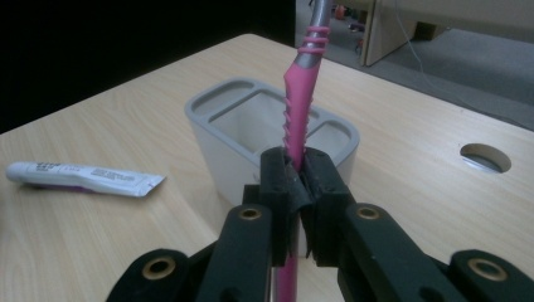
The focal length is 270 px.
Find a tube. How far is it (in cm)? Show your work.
Pixel: (77, 178)
Edge pixels: (83, 190), (86, 166)
Apparent size = √((86 - 83)² + (190 - 166)²) = 24 px
Physical size ≈ 2.9 cm
Depth = focal length · physical size / apparent size = 270 · 2.9 / 24 = 32.6 cm
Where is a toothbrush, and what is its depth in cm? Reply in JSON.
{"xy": [302, 72], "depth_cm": 8.6}
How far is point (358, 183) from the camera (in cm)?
30.8
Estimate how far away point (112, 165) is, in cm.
36.7
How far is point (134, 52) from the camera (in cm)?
80.6
